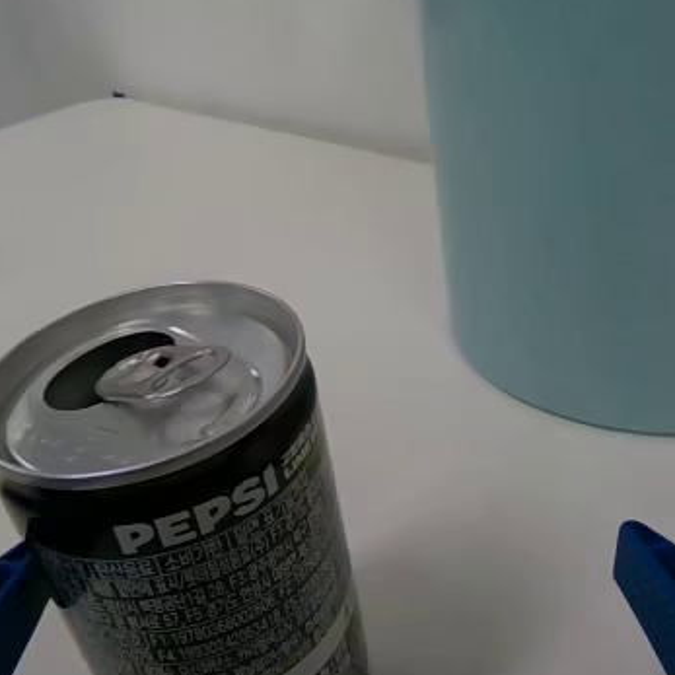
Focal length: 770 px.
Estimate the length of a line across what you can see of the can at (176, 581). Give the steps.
Actual size: about 4.8 cm
Endpoints: (72, 634), (337, 501)
Apparent size = sqrt((337 - 72)^2 + (634 - 501)^2) = 297 px
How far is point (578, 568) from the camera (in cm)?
20.0
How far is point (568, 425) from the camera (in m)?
0.25
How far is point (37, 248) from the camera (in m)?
0.45
